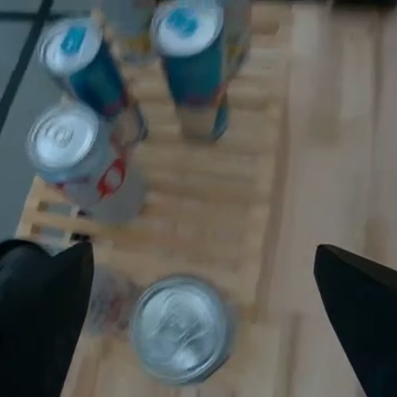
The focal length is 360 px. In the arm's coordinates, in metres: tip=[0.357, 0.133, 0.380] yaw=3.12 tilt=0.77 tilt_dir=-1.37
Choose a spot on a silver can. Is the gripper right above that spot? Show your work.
Silver can: at (182, 329)
Where the gripper would land: (246, 321)
Gap right in the image ~ -0.031 m
Gap up in the image ~ -0.013 m
Image right, in the arm's axes = (cos(yaw), sin(yaw)) = (cos(3.12), sin(3.12)) = (-1.000, 0.022)
Image up, in the arm's axes = (-sin(yaw), cos(yaw)) = (-0.022, -1.000)
Move = gap right * image right + gap up * image up = -0.031 * (-1.000, 0.022) + (-0.013) * (-0.022, -1.000) = (0.031, 0.012) m
Target = tip + move = (0.357, 0.133) + (0.031, 0.012) = (0.388, 0.145) m
Length of the move = sqrt(0.031**2 + 0.012**2) = 0.033 m
Lined up (within 0.02 m)? 0.033 >= 0.02, so no
